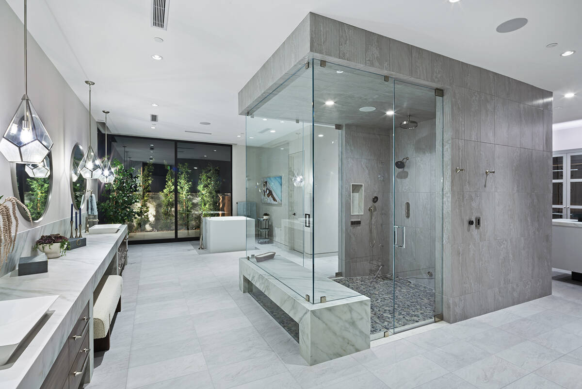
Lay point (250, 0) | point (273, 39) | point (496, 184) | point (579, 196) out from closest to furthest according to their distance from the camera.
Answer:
point (250, 0), point (273, 39), point (496, 184), point (579, 196)

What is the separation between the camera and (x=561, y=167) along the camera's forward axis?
259 inches

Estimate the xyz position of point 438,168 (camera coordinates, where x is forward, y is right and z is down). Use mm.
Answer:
(3213, 1552, -275)

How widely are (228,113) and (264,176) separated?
2.37 m

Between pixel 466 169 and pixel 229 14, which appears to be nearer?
pixel 229 14

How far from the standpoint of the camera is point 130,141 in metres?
7.71

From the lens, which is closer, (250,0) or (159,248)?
(250,0)

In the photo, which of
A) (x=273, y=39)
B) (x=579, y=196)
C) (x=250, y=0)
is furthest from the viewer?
(x=579, y=196)

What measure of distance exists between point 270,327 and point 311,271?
86 centimetres

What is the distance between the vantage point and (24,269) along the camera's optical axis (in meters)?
2.14

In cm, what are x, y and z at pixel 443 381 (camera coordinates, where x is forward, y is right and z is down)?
(219, 109, 134)

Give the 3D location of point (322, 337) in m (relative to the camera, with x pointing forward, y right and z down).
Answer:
(2.43, 0.25, 1.13)

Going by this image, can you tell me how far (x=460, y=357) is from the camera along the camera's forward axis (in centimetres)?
251

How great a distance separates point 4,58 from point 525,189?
17.4 feet

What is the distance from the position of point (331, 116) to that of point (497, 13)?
1478mm

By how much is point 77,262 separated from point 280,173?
77.5 inches

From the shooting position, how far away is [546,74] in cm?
349

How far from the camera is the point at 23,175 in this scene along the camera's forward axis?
8.59 ft

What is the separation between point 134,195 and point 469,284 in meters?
6.37

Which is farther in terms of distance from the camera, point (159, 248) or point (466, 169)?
point (159, 248)

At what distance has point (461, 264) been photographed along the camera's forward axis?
3199 mm

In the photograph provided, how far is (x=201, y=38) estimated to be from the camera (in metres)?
2.82

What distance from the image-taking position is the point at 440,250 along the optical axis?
322cm
